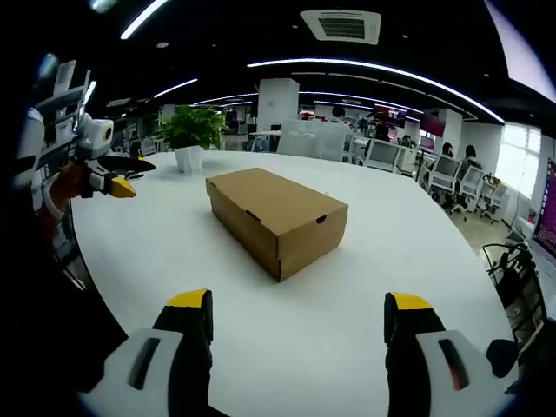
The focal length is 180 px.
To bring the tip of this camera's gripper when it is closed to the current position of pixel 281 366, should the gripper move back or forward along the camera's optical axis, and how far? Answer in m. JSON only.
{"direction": "forward", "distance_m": 0.022}

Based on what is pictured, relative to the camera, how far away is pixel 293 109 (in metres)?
4.997

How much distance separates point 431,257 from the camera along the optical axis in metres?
0.316

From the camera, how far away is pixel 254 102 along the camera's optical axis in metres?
4.920

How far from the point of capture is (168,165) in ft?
2.984

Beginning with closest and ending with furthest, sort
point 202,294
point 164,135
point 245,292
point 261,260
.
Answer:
point 202,294, point 245,292, point 261,260, point 164,135

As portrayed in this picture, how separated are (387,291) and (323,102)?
632.2 cm

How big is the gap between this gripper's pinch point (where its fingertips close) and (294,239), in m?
0.115

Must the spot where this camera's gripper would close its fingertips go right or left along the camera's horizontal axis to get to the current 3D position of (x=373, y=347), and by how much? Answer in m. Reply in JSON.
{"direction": "right", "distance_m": 0.092}

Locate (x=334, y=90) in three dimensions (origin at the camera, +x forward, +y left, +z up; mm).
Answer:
(4973, -1417, 4005)

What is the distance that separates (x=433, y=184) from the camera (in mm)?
2119

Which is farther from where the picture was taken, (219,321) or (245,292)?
(245,292)

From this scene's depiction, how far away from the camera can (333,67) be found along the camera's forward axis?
3676 mm

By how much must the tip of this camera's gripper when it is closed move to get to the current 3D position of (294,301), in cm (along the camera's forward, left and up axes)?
(10.8, 0.6, -7.2)

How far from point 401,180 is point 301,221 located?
2.860 ft

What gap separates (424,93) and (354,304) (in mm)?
6210

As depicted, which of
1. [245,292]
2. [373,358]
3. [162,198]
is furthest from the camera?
[162,198]

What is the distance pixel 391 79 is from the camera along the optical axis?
11.563 ft

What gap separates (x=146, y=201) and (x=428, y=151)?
3957 millimetres

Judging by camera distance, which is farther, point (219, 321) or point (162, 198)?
point (162, 198)

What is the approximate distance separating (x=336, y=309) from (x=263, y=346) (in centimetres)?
11.2

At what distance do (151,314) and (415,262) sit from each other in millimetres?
481

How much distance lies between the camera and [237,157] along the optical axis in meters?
1.031

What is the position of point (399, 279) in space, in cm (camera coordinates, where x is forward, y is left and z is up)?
(27.0, -19.4, -12.2)

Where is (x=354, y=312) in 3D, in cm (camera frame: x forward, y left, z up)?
(21.8, -9.0, -14.2)

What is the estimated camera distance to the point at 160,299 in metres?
0.201

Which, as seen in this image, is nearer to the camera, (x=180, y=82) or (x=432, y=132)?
(x=432, y=132)
